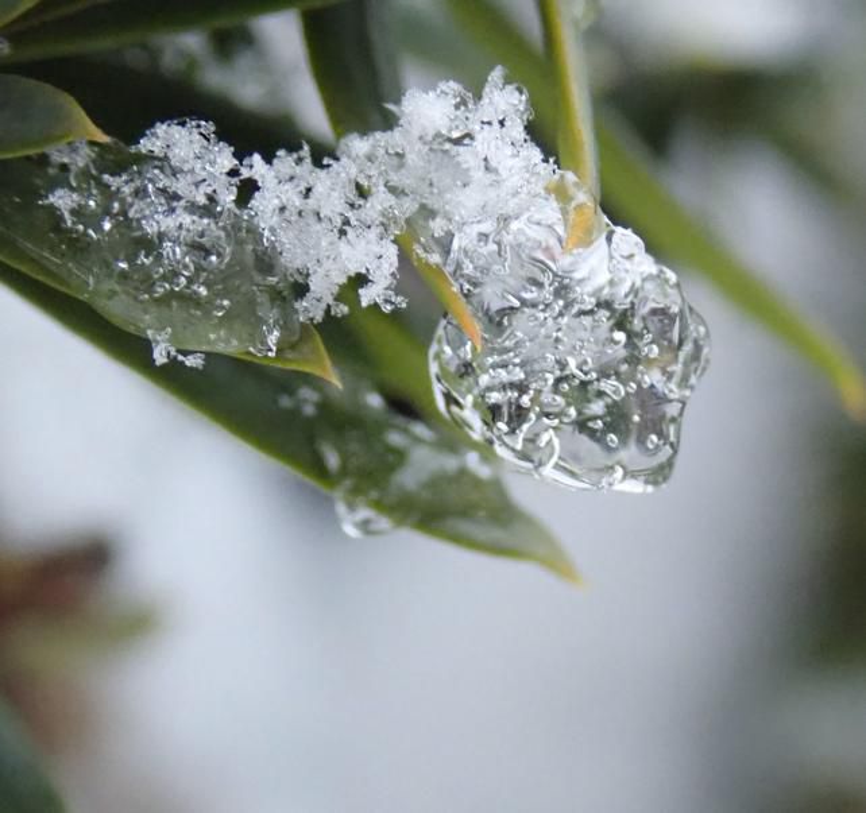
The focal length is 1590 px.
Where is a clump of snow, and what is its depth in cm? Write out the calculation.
Pixel: (305, 202)
Opposite edges: (66, 227), (552, 166)
Span in pixels = sqrt((552 - 66)**2 + (227 - 166)**2) = 490 px
True span ~ 2.7 cm
Depth = focal length * true span / span in pixels = 1590 * 2.7 / 490 = 8.8 cm
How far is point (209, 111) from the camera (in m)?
0.104
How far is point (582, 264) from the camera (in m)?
0.089
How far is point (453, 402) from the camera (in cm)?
9.4
